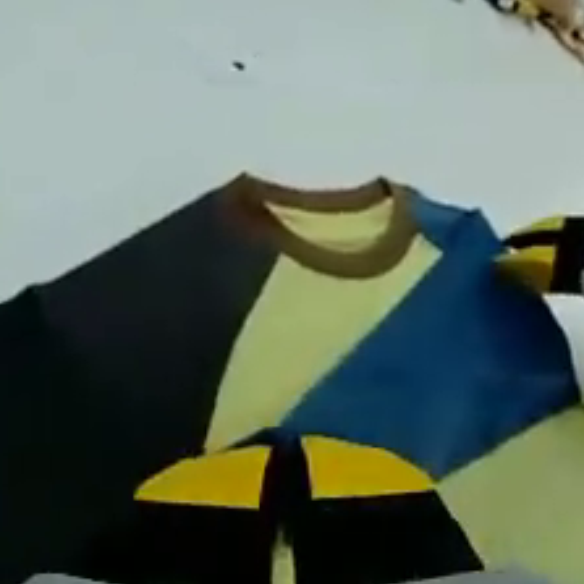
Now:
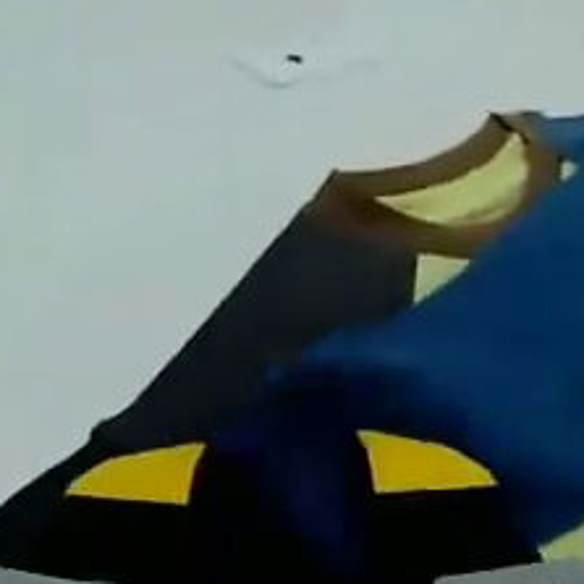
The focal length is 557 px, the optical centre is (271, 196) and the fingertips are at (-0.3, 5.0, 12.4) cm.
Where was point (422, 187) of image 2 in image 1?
[301, 208]
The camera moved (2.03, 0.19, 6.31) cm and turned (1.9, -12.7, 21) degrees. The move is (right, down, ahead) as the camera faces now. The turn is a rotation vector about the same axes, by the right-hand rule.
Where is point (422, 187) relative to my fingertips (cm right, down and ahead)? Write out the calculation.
In image 1: (301, 208)
Lens distortion: too large to triangulate
Estimated depth ≈ 24.4 cm
Right of the camera ≈ 6.8 cm
Down from the camera ≈ -0.4 cm
Offset = (right, down, depth) − fingertips = (6.8, -0.4, 24.4) − (-0.3, 5.0, 12.4) = (7.1, -5.4, 12.0) cm
Is that point where the fingertips would close? no
